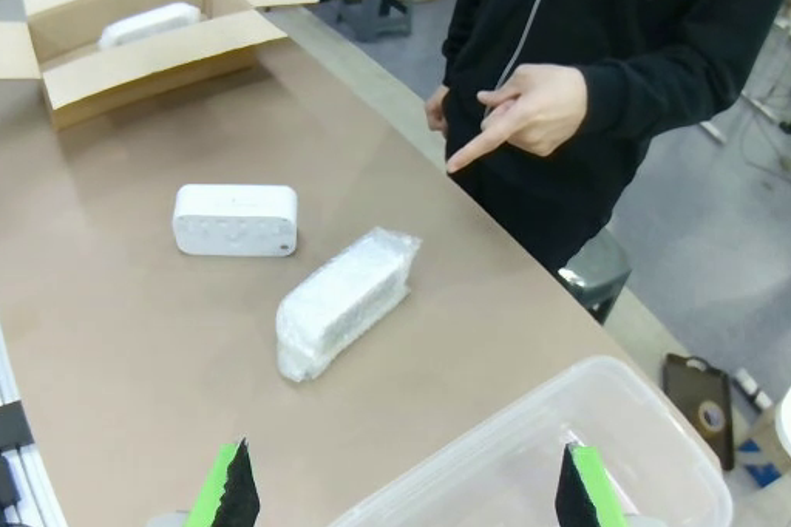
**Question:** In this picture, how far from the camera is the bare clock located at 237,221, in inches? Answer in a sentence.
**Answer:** In camera coordinates, the bare clock located at 237,221 has a depth of 22.9 in.

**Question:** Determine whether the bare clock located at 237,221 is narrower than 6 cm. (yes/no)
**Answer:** no

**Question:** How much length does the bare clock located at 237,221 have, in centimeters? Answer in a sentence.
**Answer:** Along its longest axis, the bare clock located at 237,221 measures 13.6 cm.

